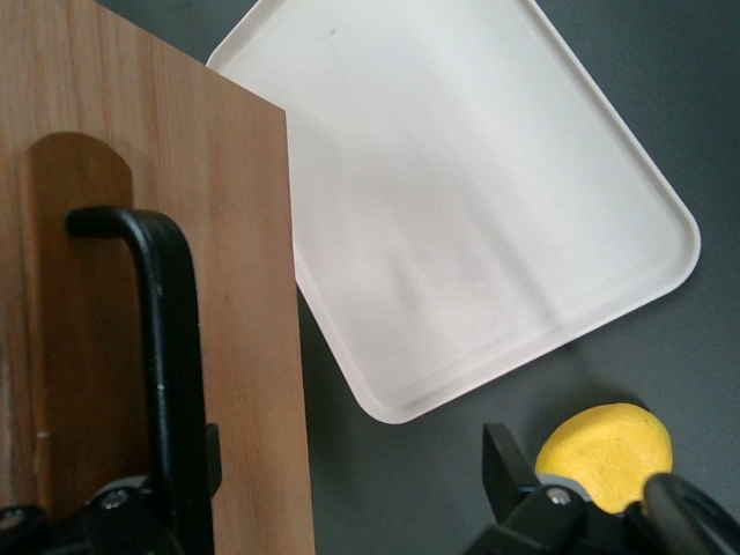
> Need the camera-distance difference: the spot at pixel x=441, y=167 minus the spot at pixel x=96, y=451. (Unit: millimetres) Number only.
218
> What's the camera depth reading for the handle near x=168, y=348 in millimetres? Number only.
107
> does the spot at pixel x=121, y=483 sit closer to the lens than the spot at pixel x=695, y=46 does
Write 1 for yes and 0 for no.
1
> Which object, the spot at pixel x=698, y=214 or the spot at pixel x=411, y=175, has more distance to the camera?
spot at pixel x=411, y=175
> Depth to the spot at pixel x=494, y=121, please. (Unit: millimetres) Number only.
325
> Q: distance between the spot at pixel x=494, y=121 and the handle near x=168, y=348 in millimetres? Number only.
289
